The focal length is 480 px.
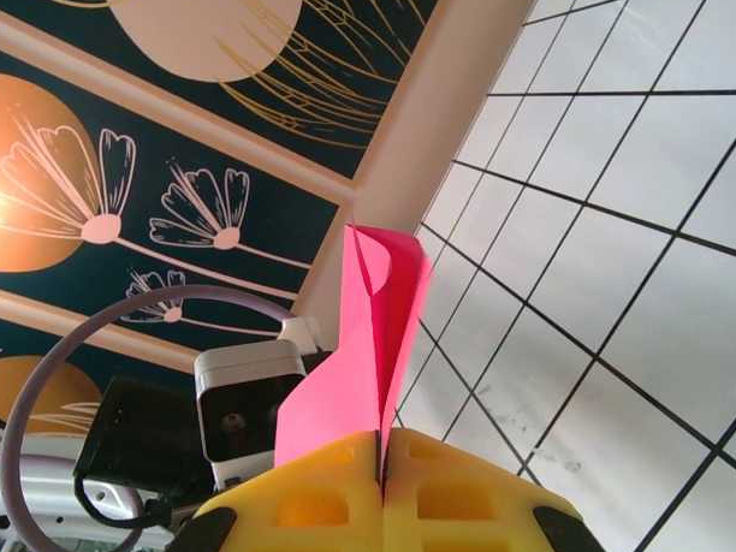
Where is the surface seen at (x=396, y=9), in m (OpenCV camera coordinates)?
(0.039, -0.367, 0.652)

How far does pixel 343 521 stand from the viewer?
0.228ft

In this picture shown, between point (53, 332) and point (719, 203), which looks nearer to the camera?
point (719, 203)

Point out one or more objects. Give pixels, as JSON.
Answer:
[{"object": "paper", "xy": [375, 325]}]

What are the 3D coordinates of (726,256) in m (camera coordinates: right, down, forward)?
(0.215, -0.012, 0.280)

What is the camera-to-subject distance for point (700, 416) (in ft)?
0.85

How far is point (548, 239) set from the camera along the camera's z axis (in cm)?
43.3

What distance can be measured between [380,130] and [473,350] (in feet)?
1.23

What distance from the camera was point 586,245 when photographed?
38.8 centimetres

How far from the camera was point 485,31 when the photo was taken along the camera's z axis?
2.227 feet

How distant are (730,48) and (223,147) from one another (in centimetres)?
56.9

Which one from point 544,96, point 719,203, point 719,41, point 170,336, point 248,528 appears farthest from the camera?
point 170,336

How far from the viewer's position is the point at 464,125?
0.69 meters

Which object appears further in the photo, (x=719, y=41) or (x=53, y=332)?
(x=53, y=332)

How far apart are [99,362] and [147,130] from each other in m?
0.36

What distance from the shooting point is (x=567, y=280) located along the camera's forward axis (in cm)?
39.3

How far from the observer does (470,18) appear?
671 millimetres

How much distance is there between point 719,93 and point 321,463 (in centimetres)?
38.9
